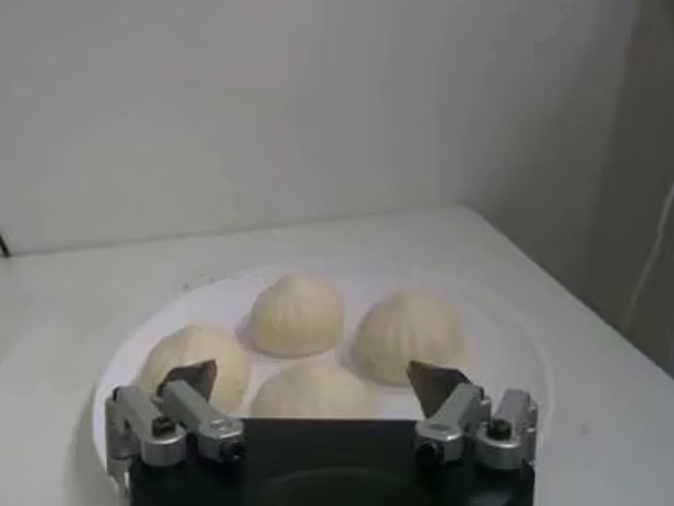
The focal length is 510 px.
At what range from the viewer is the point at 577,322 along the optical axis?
1.572 ft

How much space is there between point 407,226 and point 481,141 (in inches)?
5.68

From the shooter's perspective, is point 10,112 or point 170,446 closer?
point 170,446

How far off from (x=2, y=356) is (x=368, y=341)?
33.7cm

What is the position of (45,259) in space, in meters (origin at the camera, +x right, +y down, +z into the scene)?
(-0.386, 0.008, 0.635)

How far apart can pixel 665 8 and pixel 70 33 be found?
2.295ft

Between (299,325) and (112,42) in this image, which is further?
(112,42)

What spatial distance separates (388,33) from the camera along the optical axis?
1.970 feet

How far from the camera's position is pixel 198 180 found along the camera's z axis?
0.64 m

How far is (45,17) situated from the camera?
0.54m

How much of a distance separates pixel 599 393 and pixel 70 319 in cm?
47.8

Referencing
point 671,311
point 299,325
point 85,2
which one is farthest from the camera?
point 671,311

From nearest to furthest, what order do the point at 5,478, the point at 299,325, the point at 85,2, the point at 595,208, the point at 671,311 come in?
the point at 5,478, the point at 299,325, the point at 85,2, the point at 595,208, the point at 671,311

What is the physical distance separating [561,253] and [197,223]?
0.52 meters

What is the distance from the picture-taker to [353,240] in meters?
0.66

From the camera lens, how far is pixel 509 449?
0.15 metres

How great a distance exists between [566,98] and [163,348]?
1.899 ft

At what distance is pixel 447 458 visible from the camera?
0.15 meters

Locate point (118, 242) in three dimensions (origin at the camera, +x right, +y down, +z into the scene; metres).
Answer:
(-0.297, -0.015, 0.662)

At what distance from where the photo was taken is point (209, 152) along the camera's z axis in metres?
0.63

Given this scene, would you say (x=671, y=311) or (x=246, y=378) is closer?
(x=246, y=378)

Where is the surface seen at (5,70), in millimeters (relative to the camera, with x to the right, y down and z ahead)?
(-391, -215, 559)

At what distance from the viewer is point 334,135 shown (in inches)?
25.29
